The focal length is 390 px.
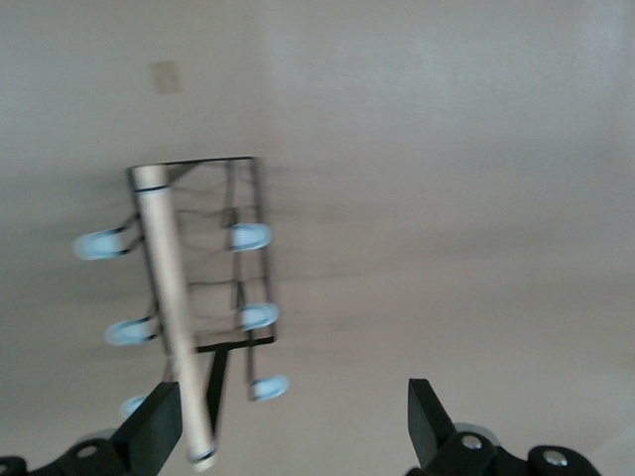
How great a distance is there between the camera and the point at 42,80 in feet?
1.205

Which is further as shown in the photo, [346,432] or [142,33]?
[346,432]

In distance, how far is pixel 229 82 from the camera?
39.2 centimetres

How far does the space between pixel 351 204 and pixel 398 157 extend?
0.076 meters

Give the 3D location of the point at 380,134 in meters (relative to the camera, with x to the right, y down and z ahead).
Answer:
(0.067, -0.121, 0.431)

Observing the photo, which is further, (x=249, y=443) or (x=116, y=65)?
(x=249, y=443)

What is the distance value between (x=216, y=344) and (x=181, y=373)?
0.635 feet

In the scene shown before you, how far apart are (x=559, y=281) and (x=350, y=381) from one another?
320mm

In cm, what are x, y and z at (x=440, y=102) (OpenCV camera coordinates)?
(13.4, -15.7, 43.0)

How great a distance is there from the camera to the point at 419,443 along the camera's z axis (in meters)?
0.133

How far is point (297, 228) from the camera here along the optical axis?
0.451 m

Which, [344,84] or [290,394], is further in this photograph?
[290,394]

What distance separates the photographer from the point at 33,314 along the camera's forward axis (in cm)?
43.6

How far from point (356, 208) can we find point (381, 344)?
19.3 cm

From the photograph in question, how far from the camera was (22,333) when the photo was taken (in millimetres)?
440

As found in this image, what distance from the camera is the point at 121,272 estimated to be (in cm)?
43.5

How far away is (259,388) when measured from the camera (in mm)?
335

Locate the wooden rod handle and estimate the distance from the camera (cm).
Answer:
(175, 308), 27.5 cm
